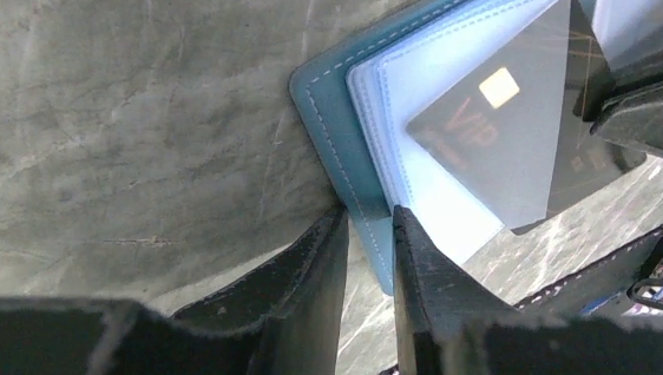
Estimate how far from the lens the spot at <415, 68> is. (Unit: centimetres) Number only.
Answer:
11.7
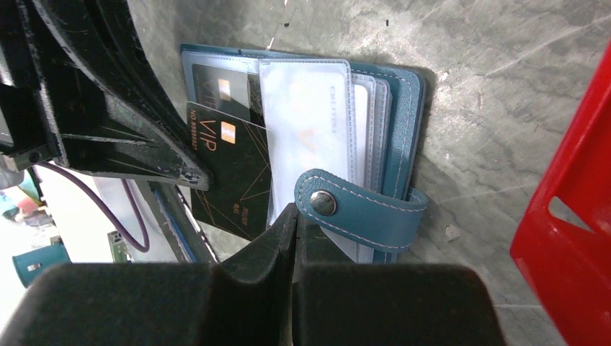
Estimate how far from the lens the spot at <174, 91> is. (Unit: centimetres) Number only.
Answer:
25.6
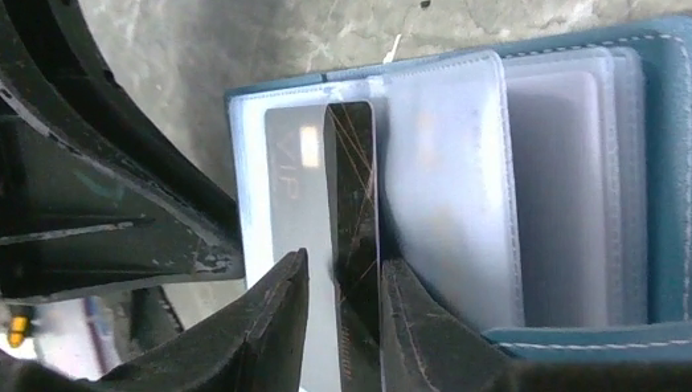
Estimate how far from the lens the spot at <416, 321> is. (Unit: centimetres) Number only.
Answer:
9.6
